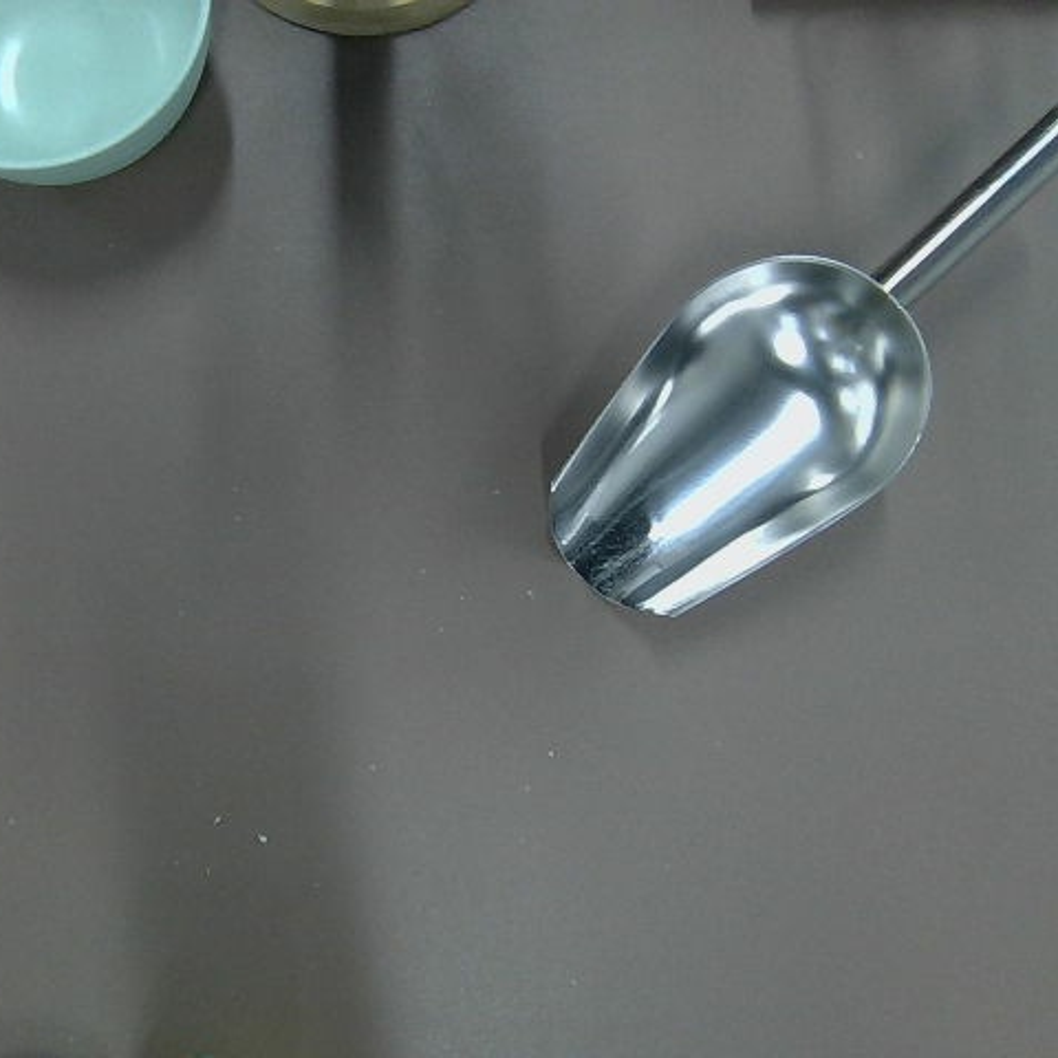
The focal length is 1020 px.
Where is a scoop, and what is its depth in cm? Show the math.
Position in the image: (774, 406)
Edges: (776, 258), (907, 455)
Span in pixels = sqrt((907 - 776)^2 + (455 - 258)^2) = 237 px
Actual span ≈ 8.6 cm
Distance from the camera = focal length * actual span / span in pixels = 1020 * 8.6 / 237 = 37.0 cm
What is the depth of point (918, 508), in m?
0.402
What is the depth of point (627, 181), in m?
0.418
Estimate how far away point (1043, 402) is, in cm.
40.3
